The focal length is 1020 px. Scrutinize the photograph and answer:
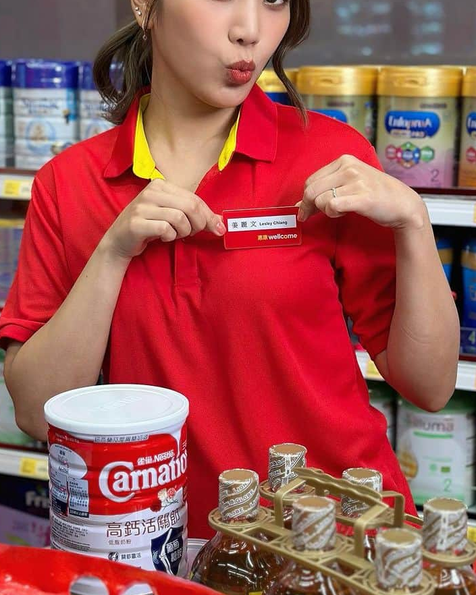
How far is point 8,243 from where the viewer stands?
2985mm

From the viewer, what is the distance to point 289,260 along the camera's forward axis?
1336mm

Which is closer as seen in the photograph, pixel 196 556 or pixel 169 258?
pixel 196 556

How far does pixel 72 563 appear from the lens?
847mm

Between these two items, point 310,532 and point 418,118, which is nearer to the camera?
point 310,532

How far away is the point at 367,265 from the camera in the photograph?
136 cm

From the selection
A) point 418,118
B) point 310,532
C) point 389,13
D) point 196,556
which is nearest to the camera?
point 310,532

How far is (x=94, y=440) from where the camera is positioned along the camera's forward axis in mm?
894

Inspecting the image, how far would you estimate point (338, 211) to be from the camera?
117 cm

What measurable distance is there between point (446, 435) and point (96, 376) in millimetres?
1451

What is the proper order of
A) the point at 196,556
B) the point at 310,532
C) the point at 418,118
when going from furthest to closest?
1. the point at 418,118
2. the point at 196,556
3. the point at 310,532

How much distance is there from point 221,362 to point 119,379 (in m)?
0.15

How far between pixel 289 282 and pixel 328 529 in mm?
589

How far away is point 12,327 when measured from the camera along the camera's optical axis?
140cm

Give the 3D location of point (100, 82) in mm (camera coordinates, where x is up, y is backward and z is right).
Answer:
(342, -1605, -218)

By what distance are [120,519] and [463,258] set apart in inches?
68.7

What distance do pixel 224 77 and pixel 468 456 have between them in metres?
1.63

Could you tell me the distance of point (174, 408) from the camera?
0.97 meters

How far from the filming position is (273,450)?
3.13 feet

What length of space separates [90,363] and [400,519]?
0.59 metres

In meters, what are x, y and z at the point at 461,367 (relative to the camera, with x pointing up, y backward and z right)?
(-0.17, -2.51, 0.55)

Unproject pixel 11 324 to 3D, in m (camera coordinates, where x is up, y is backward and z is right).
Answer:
(-0.04, -1.40, -0.31)

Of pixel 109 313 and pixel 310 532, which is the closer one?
pixel 310 532
